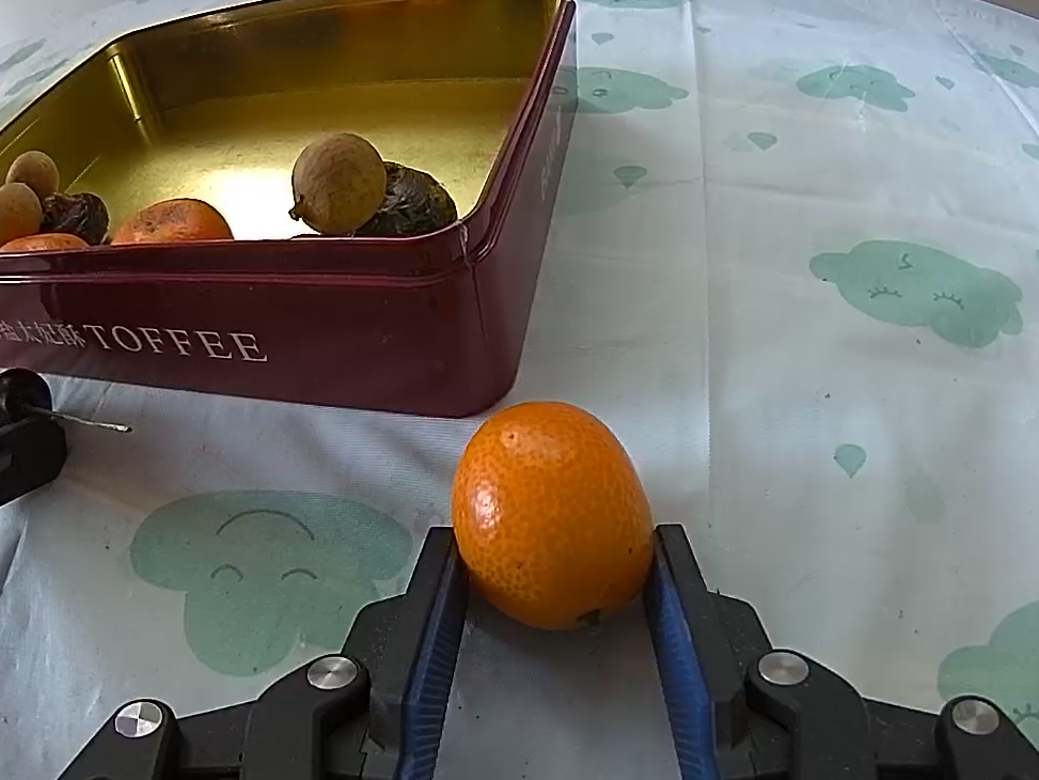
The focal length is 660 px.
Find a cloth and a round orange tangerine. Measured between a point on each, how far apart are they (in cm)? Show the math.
Cloth: at (975, 370), depth ~ 15.6 cm
Round orange tangerine: at (548, 500), depth ~ 10.2 cm
Gap across the image ~ 12.0 cm
Depth gap = 15.6 - 10.2 = 5.4 cm
Distance = sqrt(gap across the image**2 + depth gap**2) = sqrt(12.0**2 + 5.4**2) = 13.2 cm
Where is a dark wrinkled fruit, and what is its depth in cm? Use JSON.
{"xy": [418, 205], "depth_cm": 17.2}
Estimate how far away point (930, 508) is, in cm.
13.1
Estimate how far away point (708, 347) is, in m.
0.16
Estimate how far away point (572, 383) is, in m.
0.16
